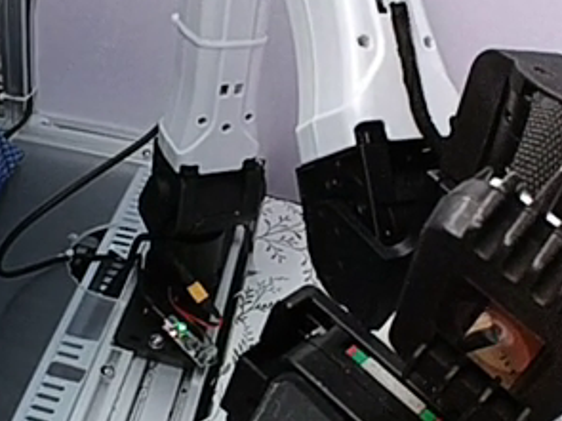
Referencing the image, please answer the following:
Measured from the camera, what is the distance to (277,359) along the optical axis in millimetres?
170

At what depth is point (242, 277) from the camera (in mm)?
601

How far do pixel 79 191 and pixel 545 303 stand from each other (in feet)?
2.010

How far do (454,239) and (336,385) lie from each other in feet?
0.224

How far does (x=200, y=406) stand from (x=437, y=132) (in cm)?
30.5

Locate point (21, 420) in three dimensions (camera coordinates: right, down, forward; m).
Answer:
(-0.186, 0.151, 0.427)

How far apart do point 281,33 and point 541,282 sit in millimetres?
606

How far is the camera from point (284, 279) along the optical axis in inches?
24.04

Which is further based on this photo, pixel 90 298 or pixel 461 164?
pixel 90 298

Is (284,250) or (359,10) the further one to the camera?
(284,250)

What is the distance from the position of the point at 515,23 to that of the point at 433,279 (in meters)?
0.602

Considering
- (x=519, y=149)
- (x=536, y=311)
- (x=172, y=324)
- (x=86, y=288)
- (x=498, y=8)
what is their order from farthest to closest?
(x=498, y=8)
(x=86, y=288)
(x=172, y=324)
(x=519, y=149)
(x=536, y=311)

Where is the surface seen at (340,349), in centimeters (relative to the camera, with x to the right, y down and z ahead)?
(1.5, 3.4, 15.7)

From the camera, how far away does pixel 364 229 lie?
25.3 centimetres

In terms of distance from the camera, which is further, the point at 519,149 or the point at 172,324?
the point at 172,324

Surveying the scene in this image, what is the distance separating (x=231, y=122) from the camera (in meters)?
0.444

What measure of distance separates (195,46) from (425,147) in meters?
0.193

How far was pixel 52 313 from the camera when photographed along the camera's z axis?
51.2cm

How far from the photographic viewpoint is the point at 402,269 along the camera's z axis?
24.3 centimetres

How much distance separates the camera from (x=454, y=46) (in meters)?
0.649

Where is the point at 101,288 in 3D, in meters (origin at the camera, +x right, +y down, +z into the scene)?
(-0.156, 0.068, 0.549)

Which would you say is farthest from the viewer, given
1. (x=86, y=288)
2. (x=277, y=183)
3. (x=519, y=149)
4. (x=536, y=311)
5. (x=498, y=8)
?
(x=277, y=183)

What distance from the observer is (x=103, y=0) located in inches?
25.67
